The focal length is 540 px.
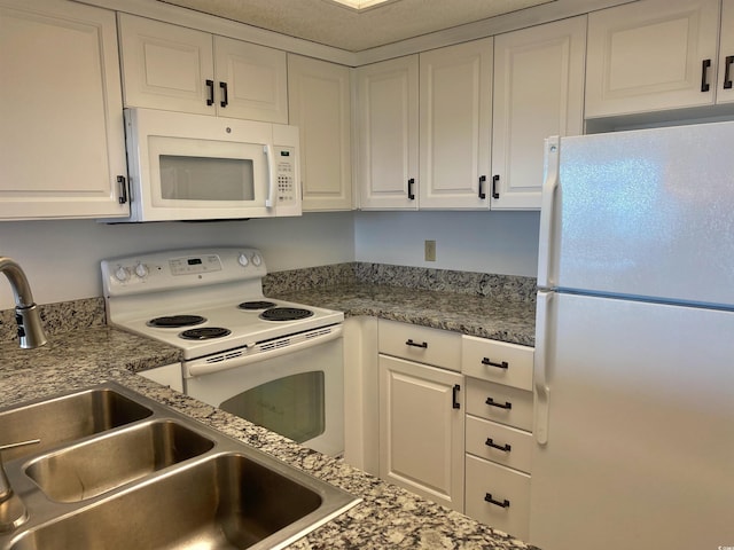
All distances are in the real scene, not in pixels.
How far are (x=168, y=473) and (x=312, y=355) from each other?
135 centimetres

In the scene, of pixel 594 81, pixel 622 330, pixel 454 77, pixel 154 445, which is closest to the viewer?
pixel 154 445

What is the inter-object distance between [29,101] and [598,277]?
6.14ft

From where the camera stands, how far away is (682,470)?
1.54 metres

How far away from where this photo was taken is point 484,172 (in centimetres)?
236

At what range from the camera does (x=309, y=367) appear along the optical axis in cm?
231

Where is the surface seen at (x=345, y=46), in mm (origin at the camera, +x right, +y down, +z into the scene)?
(-104, -1121, 2648)

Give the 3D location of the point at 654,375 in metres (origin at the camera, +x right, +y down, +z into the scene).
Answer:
(0.83, 0.29, 1.55)

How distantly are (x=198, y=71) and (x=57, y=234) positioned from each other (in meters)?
0.85

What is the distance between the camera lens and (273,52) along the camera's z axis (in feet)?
7.94

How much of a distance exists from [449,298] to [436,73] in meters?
1.06

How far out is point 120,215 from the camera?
1987 millimetres

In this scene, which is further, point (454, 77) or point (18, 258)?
point (454, 77)

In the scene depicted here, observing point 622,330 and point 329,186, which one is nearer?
point 622,330

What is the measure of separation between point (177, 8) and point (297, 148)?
71cm

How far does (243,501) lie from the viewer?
3.39 ft

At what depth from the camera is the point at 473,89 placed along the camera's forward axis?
236 cm

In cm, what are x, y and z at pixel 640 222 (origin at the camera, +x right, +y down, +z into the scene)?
(77, -15, 152)

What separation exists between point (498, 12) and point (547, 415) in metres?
1.57

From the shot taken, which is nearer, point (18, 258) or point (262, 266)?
point (18, 258)

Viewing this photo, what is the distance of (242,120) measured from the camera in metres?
2.23

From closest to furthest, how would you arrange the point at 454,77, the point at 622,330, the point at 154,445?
the point at 154,445 < the point at 622,330 < the point at 454,77

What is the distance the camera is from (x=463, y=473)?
7.25ft
